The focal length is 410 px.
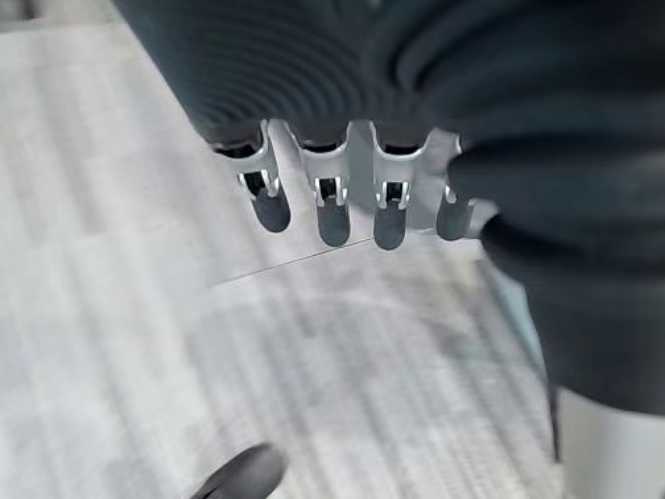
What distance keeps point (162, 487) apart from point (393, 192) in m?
0.50

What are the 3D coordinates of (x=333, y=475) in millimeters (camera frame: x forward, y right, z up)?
(544, 1, -312)

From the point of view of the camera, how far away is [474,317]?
27.50 inches

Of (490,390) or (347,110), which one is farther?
(490,390)

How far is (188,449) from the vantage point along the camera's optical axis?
52.5 cm

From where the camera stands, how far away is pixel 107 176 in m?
0.66

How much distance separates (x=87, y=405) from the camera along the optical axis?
52.4cm

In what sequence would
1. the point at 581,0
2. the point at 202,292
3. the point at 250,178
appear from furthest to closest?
1. the point at 202,292
2. the point at 250,178
3. the point at 581,0

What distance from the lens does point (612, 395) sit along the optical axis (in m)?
0.07

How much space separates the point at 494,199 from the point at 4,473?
0.63 metres

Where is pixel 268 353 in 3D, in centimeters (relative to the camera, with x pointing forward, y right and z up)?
(59.5, -9.2, -15.1)

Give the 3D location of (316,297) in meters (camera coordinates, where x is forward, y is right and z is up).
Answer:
(0.647, -0.025, -0.076)

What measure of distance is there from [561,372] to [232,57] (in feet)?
0.27

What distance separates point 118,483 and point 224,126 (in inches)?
21.77

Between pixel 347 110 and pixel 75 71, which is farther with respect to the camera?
pixel 75 71

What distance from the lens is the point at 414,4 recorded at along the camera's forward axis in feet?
0.17

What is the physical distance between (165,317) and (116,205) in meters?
0.18

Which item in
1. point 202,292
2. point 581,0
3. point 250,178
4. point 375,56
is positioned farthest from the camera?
point 202,292

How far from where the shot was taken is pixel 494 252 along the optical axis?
74 mm

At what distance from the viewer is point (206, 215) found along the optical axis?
26.22 inches

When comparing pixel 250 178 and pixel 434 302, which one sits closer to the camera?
pixel 250 178

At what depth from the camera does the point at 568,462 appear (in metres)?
0.08

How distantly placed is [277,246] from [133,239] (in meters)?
0.20
